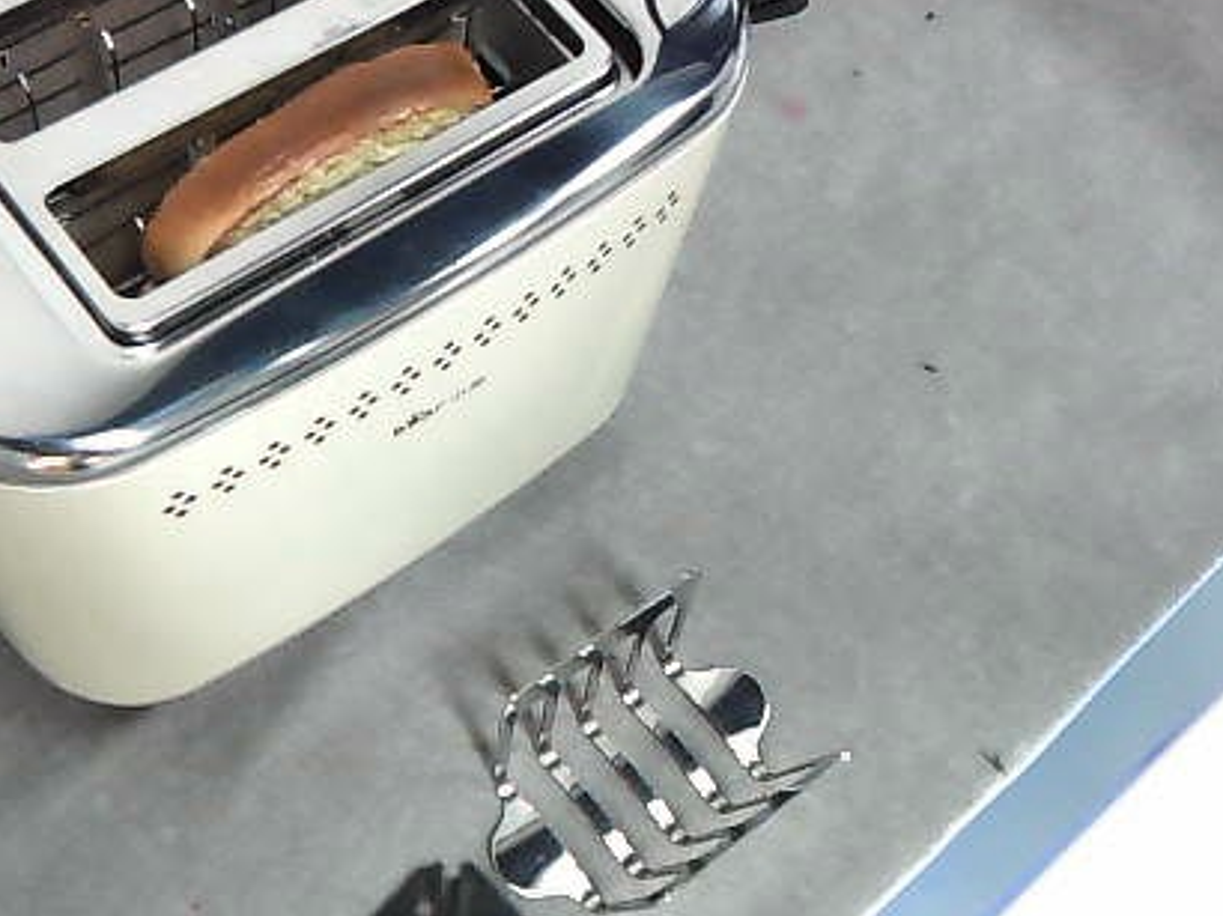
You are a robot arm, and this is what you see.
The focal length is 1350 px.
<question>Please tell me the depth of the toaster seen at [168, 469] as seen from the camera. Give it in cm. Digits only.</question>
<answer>30.7</answer>
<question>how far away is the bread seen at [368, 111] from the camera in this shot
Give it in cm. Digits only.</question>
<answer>32.1</answer>
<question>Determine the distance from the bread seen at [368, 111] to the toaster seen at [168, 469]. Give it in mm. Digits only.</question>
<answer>98</answer>
